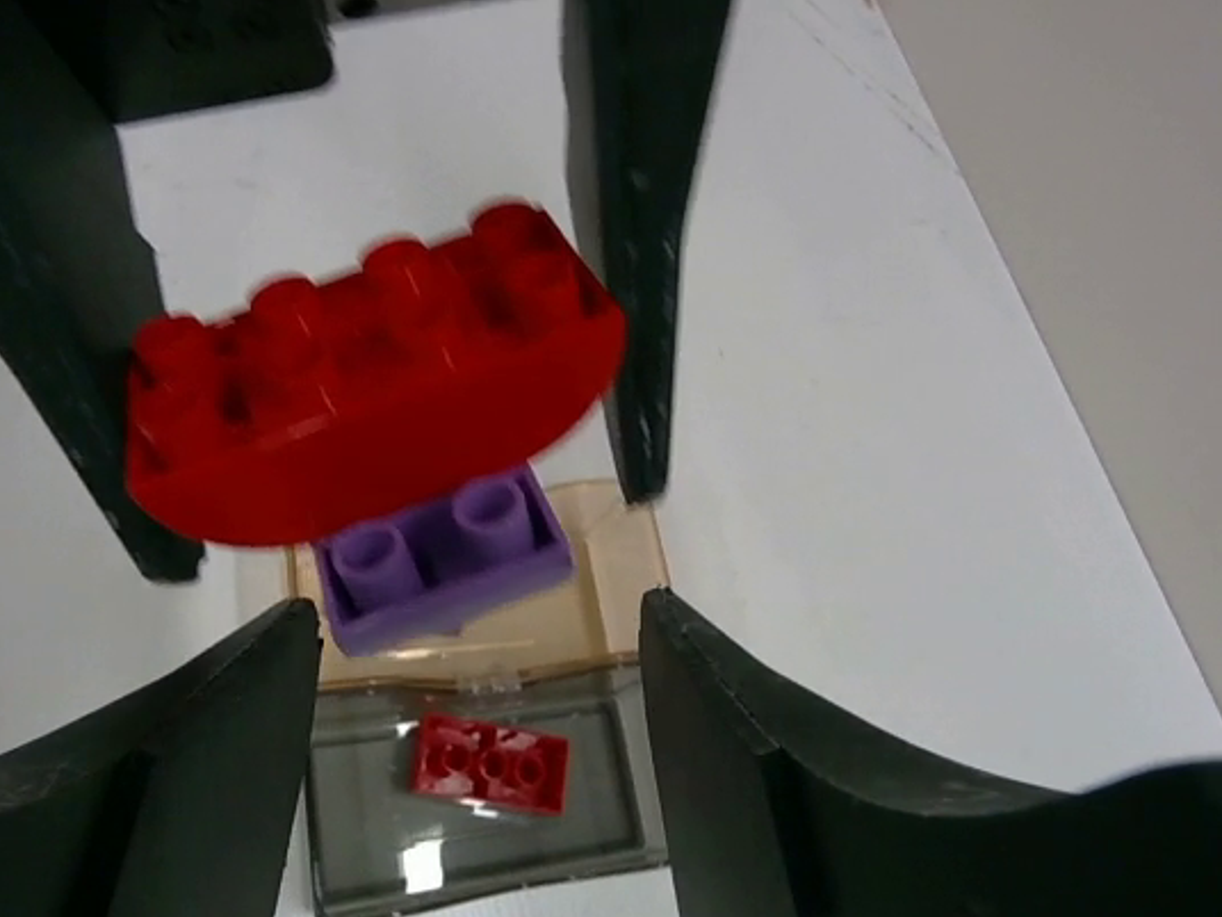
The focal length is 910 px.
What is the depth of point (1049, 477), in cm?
57.9
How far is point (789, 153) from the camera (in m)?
0.631
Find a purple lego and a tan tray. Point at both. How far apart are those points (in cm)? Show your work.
Purple lego: at (406, 573), depth ≈ 11.3 cm
Tan tray: at (575, 628), depth ≈ 43.8 cm
Gap in the image plane ≈ 6.9 cm
Depth gap = 43.8 - 11.3 = 32.5 cm
Straight-line distance = √(gap in the image plane² + depth gap²) = √(6.9² + 32.5²) = 33.2 cm
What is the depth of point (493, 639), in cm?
42.3
